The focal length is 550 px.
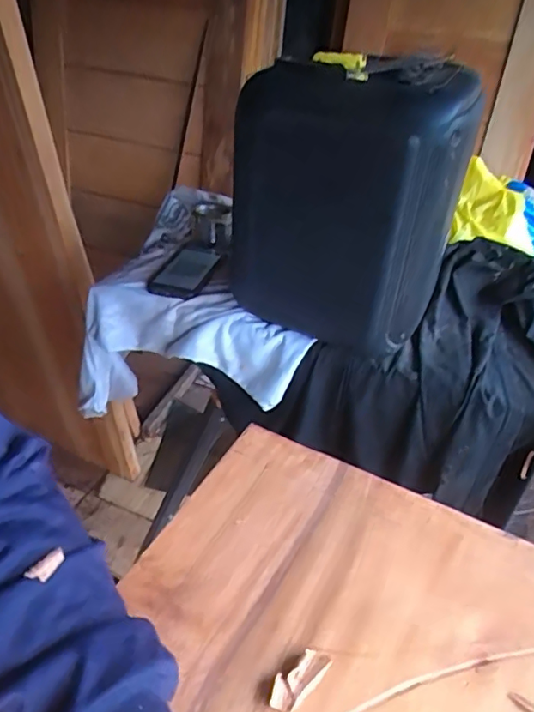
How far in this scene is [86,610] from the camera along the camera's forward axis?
293 mm

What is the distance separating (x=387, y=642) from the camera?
409 mm

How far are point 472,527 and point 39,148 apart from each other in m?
0.884

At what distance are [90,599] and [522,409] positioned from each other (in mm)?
548

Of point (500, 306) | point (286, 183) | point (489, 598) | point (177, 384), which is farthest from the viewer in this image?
point (177, 384)

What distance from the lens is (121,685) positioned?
0.866 ft

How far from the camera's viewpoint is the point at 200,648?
39.9 cm

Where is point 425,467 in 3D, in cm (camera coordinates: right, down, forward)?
(21.0, 14.7, 73.5)

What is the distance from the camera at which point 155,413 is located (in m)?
1.909

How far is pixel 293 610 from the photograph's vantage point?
428mm

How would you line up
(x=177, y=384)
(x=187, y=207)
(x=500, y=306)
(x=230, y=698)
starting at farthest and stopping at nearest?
(x=177, y=384) > (x=187, y=207) > (x=500, y=306) > (x=230, y=698)

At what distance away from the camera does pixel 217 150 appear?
1.812 metres

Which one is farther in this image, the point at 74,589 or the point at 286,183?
the point at 286,183

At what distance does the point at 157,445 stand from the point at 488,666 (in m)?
1.423

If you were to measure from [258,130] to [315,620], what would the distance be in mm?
510

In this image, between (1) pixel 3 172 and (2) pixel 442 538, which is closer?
(2) pixel 442 538

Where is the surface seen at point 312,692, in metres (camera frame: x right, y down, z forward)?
(0.031, 0.230, 0.378)

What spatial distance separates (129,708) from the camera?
0.261 m

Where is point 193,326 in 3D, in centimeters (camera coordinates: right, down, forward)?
(-10.7, -4.3, 80.9)

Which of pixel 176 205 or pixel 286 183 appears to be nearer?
pixel 286 183

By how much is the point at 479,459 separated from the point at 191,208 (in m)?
0.633

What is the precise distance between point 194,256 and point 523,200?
1.859 feet

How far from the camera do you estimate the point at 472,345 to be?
0.762 meters
